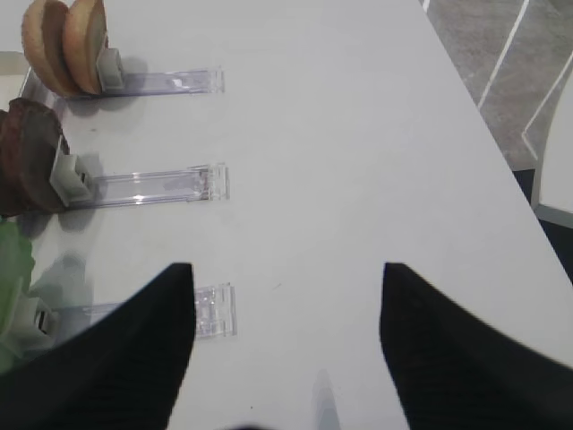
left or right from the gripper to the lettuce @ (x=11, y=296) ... left
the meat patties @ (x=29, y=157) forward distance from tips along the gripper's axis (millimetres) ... 182
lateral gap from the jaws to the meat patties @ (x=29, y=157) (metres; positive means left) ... +0.169
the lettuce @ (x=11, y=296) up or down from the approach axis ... down
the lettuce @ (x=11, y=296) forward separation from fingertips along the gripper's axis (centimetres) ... 11.2
